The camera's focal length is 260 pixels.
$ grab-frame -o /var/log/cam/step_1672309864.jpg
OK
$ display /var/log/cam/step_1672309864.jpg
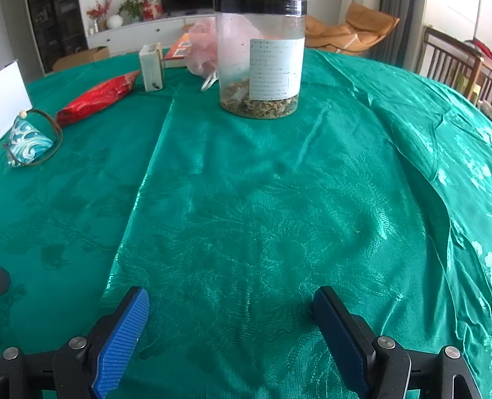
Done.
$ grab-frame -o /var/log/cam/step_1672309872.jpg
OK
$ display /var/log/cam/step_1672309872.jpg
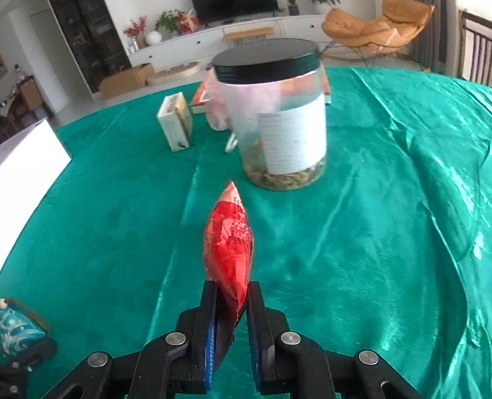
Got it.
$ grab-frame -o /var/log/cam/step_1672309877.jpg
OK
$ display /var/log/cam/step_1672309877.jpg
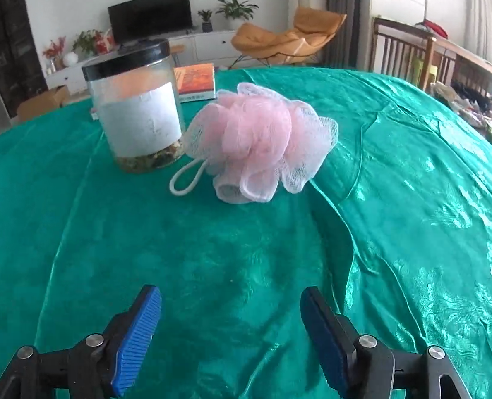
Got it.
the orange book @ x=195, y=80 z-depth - 37.3 centimeters
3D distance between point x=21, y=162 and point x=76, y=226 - 24.8 centimeters
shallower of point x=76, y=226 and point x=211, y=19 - point x=76, y=226
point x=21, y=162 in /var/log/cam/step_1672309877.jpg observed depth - 28.5 centimeters
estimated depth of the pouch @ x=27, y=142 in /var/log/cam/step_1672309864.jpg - 17.9 centimeters
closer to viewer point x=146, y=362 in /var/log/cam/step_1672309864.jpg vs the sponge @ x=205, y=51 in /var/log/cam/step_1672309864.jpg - point x=146, y=362 in /var/log/cam/step_1672309864.jpg
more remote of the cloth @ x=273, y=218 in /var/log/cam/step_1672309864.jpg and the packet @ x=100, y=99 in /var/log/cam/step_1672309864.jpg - the packet
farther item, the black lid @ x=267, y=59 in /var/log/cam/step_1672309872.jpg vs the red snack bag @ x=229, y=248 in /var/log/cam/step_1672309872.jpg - the black lid
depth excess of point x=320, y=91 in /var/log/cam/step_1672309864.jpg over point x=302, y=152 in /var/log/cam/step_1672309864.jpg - 9.3 centimeters
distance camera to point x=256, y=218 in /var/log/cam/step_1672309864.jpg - 14.9 centimeters
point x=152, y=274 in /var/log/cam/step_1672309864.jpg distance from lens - 12.2 centimeters
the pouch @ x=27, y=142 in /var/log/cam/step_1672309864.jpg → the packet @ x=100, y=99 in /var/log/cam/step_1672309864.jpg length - 10.0 centimeters
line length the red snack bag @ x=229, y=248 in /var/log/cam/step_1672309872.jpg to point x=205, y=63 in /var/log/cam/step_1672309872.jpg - 279.9 centimeters
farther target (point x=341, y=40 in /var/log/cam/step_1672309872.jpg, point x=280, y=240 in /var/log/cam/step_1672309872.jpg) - point x=341, y=40 in /var/log/cam/step_1672309872.jpg
